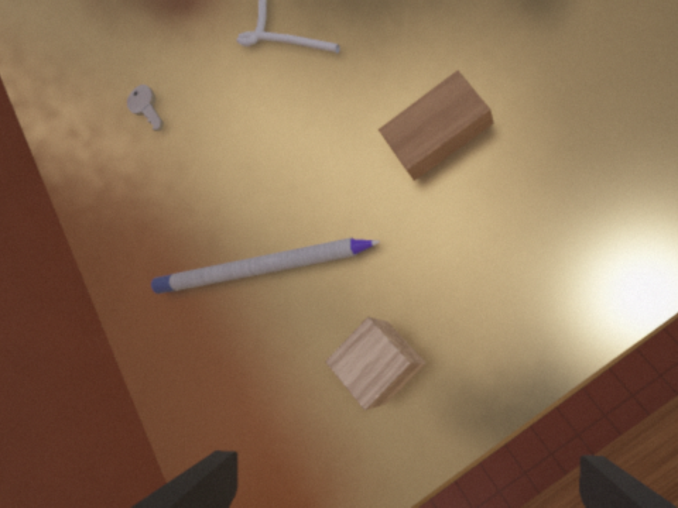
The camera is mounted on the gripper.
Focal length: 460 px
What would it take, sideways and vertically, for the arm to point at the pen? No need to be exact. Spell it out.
three inches to the left / two inches up
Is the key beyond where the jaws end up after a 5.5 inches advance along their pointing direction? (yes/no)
yes
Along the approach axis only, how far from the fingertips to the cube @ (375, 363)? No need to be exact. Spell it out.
four inches
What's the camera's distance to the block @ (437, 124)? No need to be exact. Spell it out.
nine inches
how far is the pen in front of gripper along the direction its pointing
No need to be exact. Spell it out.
six inches
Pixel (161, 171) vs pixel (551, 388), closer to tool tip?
pixel (551, 388)
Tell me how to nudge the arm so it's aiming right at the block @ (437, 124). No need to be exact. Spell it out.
one inch to the right / four inches up
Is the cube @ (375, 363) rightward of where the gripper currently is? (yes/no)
no
